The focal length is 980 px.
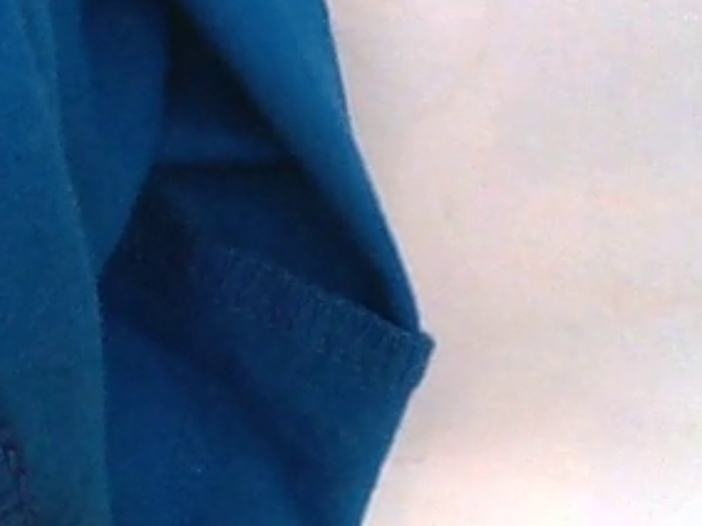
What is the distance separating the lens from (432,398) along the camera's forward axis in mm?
139

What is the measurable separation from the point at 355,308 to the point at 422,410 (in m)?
0.032

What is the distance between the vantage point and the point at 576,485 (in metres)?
0.150

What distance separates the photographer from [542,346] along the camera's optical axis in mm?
145

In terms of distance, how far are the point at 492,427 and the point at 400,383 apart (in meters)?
0.034

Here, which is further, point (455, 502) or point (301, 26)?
point (455, 502)

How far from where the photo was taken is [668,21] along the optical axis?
0.490 feet

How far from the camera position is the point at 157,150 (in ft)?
0.357

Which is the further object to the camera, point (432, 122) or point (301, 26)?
point (432, 122)

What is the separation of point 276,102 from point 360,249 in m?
0.020

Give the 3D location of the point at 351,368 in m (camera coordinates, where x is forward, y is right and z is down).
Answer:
(0.113, 0.000, 0.012)

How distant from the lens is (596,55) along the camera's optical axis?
0.145 m

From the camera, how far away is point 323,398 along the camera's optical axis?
0.114m

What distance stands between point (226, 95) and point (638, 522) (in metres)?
0.094

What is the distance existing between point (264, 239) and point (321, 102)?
18 mm

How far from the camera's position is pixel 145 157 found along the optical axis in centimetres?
10.3

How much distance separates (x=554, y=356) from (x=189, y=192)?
0.062 metres

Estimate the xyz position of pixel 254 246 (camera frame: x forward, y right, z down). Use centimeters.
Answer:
(11.4, -1.1, -0.2)

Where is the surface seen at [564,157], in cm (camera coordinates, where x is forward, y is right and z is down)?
(14.4, 2.9, -1.4)

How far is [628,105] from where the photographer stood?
0.148m
